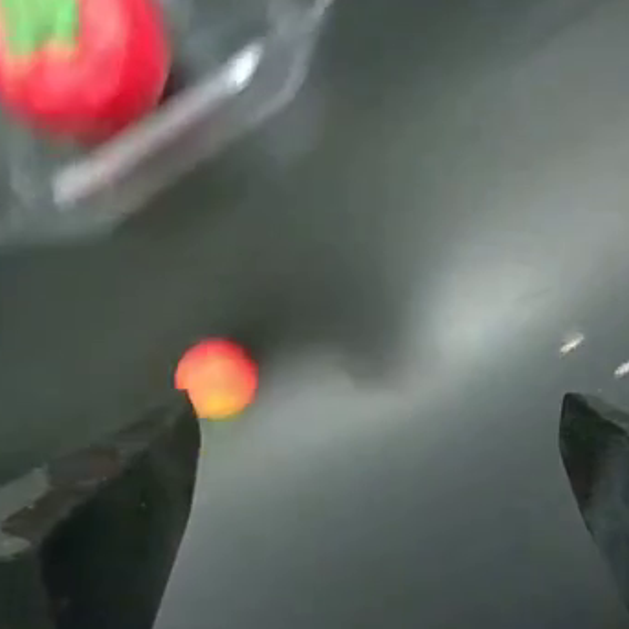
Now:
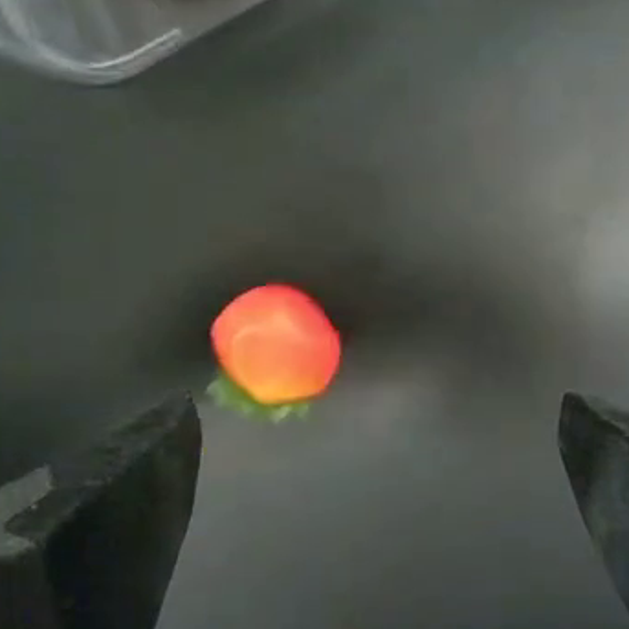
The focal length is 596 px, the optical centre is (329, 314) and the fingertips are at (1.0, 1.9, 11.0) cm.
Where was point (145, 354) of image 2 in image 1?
[133, 398]
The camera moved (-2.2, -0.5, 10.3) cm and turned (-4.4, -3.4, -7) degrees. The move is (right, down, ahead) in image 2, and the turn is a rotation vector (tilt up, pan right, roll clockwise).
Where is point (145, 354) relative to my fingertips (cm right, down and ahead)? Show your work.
In image 1: (133, 398)
Lens distortion: small
Without the rotation = (133, 398) rotated by (4.4, 3.4, 7) degrees = (167, 329)
Parallax in y = 329 - 354 = -25 px
Pixels from centre = 329 - 314 = 15 px
Depth = (focal length * move down - pixels from centre * move ahead) / parallax = (596 * (-0.5) - 15 * 10.3) / (-25) = (-298 - 154.5) / (-25) = -452.5 / (-25) = 18.1 cm
Right of the camera = (x - centre x) * depth / focal length = (145 - 329) * 18.1 / 596 = -5.6 cm
Down from the camera = (y - centre y) * depth / focal length = (354 - 314) * 18.1 / 596 = 1.2 cm
From the fingertips = (right, down, depth) - fingertips = (-5.6, 1.2, 18.1) - (1.0, 1.9, 11.0) = (-6.6, -0.7, 7.1) cm
Between the fingers? no
